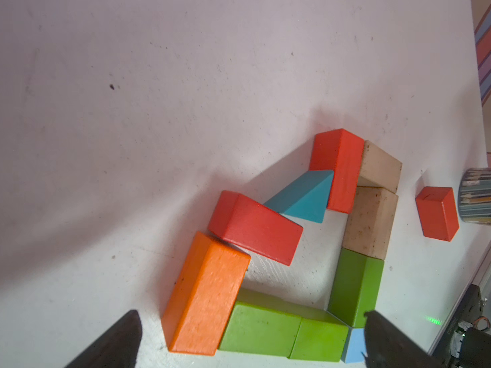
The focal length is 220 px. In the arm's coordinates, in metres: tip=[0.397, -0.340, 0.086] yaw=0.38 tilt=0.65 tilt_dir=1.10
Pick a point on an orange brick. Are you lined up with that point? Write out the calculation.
Orange brick: at (195, 317)
Going straight down, the gripper lands at: (214, 284)
Offset right in the image ≈ -0.010 m
Offset up in the image ≈ -0.015 m
Image right, in the arm's axes = (cos(yaw), sin(yaw)) = (cos(0.38), sin(0.38)) = (0.929, 0.371)
Image up, in the arm's axes = (-sin(yaw), cos(yaw)) = (-0.371, 0.929)
Move = offset right × image right + offset up × image up = -0.010 × (0.929, 0.371) + (-0.015) × (-0.371, 0.929) = (-0.004, -0.018) m
New position = tip + move = (0.397, -0.340) + (-0.004, -0.018) = (0.393, -0.358) m
Distance to move = √((-0.004)² + (-0.018)²) = 0.018 m
Lined up (within 0.02 m)? 0.018 < 0.02, so yes
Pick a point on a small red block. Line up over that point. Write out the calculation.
Small red block: at (436, 199)
Going straight down, the gripper lands at: (214, 284)
Offset right in the image ≈ 0.289 m
Offset up in the image ≈ 0.036 m
Image right, in the arm's axes = (cos(yaw), sin(yaw)) = (cos(0.38), sin(0.38)) = (0.929, 0.371)
Image up, in the arm's axes = (-sin(yaw), cos(yaw)) = (-0.371, 0.929)
Move = offset right × image right + offset up × image up = 0.289 × (0.929, 0.371) + 0.036 × (-0.371, 0.929) = (0.255, 0.141) m
New position = tip + move = (0.397, -0.340) + (0.255, 0.141) = (0.652, -0.199) m
Distance to move = √(0.255² + 0.141²) = 0.291 m
Lined up before the move (within 0.02 m)? 0.291 ≥ 0.02, so no
